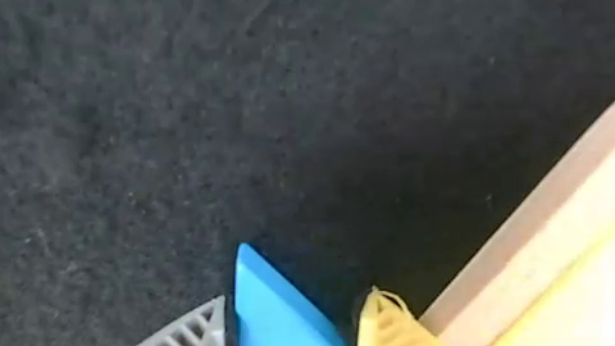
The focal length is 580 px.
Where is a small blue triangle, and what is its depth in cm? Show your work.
Location: (273, 315)
Edges: (239, 337), (341, 339)
Apparent span = sqrt((341 - 239)**2 + (339 - 337)**2) = 102 px
Physical span ~ 1.9 cm
Distance = focal length * physical span / apparent span = 580 * 1.9 / 102 = 10.8 cm
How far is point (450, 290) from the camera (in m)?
0.10
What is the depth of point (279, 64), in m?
0.09
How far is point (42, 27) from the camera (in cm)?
8.8
